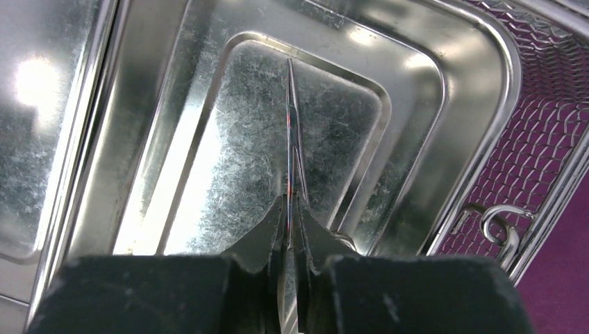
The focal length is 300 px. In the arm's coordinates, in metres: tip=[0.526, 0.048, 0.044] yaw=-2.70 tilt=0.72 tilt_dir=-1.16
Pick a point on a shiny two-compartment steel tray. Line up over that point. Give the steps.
Shiny two-compartment steel tray: pixel (408, 64)
Where the gripper would land: (289, 192)
Offset right in the picture: about 0.062 m
Offset up in the picture: about 0.069 m
Picture right, in the arm's axes = (cos(yaw), sin(yaw)) = (cos(-2.70), sin(-2.70)) = (-0.904, -0.427)
Picture up, in the arm's axes = (-sin(yaw), cos(yaw)) = (0.427, -0.904)
Move = offset right * picture right + offset up * picture up = 0.062 * (-0.904, -0.427) + 0.069 * (0.427, -0.904) = (-0.027, -0.089) m
New position = tip + move = (0.526, 0.048) + (-0.027, -0.089) = (0.499, -0.041) m
Distance to move = sqrt((-0.027)^2 + (-0.089)^2) = 0.093 m
Lined up already (within 0.02 m)? 0.093 >= 0.02, so no
